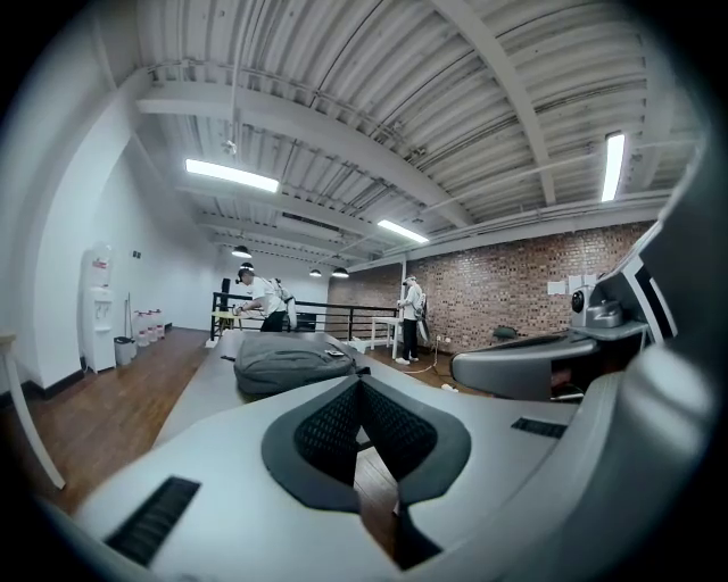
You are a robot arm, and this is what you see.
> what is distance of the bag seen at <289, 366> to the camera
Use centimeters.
50.3 cm
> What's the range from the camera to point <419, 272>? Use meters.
4.703 m
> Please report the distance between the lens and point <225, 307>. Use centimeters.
313.9 cm
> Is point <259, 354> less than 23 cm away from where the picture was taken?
no
